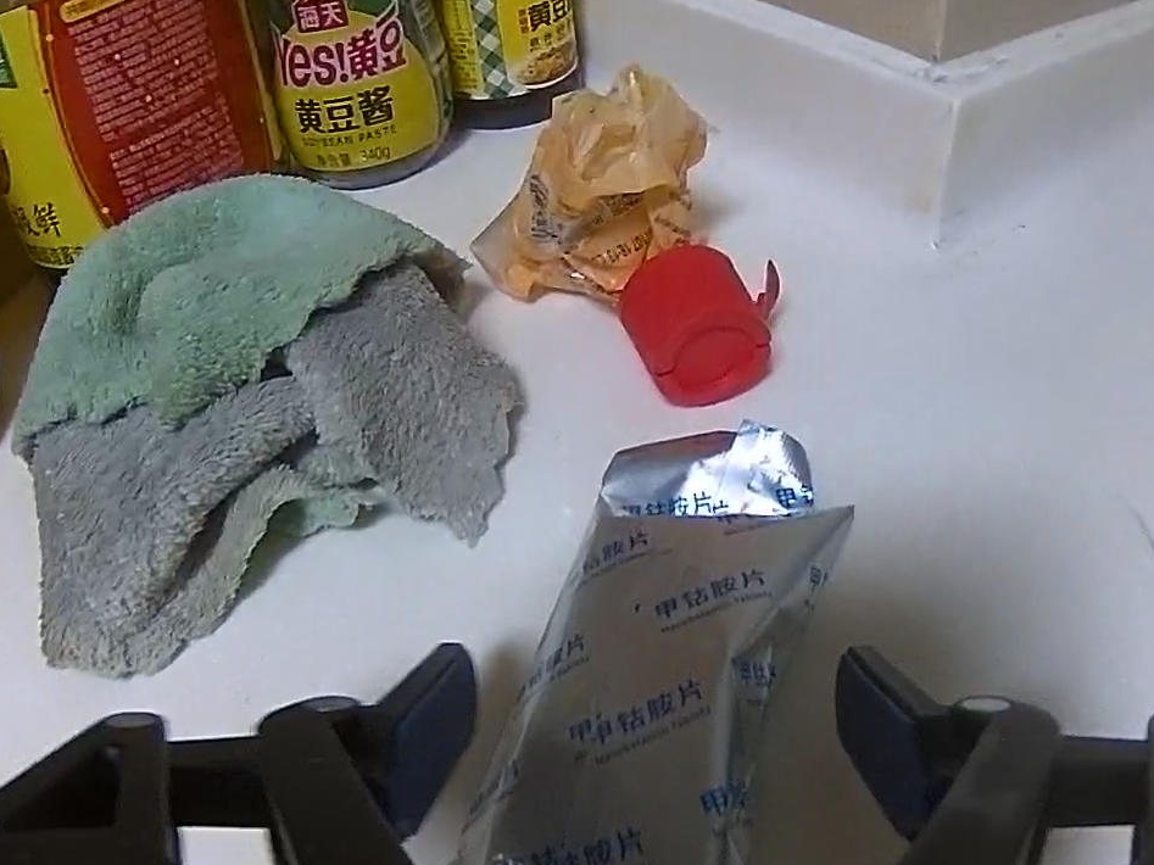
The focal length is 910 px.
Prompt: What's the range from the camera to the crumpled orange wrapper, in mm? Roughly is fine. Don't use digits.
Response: two hundred twenty-two millimetres

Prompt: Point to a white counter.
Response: (1108, 646)

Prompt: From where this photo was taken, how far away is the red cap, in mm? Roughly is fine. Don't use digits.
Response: two hundred twenty-eight millimetres

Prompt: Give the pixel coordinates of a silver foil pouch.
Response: (645, 597)

